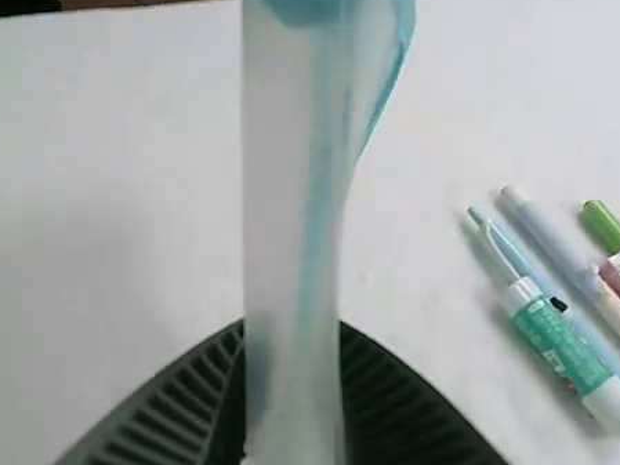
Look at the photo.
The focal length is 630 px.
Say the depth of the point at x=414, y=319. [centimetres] ~28.7 centimetres
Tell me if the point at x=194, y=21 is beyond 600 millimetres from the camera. no
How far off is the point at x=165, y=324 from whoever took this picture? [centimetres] ~27.0 centimetres
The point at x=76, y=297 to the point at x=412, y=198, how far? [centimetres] ~16.3 centimetres
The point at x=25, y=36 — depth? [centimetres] ~31.7 centimetres
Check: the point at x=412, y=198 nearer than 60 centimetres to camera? yes
